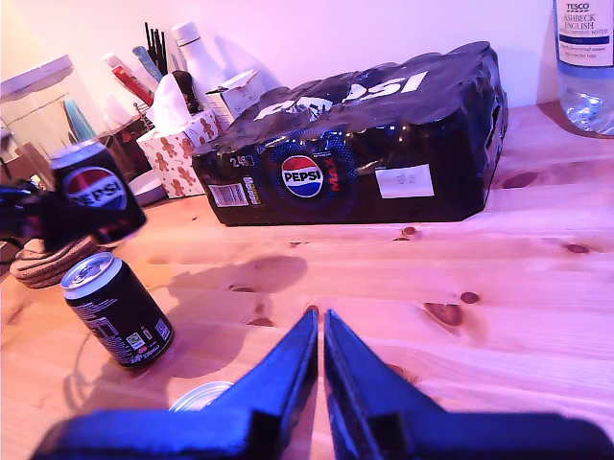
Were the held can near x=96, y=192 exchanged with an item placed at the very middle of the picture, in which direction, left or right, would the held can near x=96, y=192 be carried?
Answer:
right
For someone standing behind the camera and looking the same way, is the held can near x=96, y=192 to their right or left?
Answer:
left
